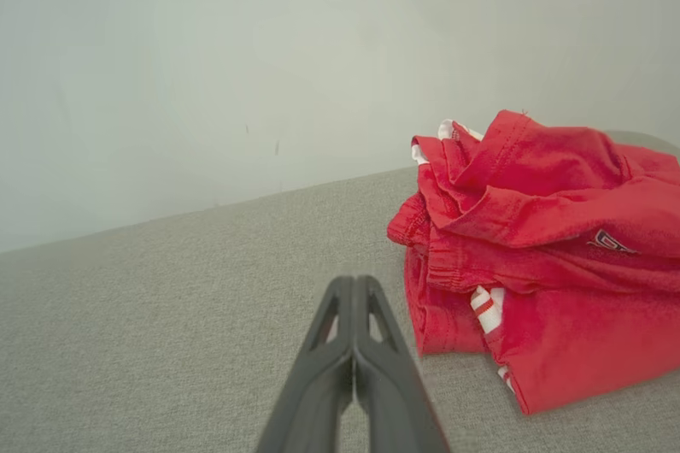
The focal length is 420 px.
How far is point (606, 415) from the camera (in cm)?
18.8
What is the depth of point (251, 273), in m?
0.316
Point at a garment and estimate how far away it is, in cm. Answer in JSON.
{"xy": [591, 279], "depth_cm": 21.0}
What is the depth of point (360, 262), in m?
0.301
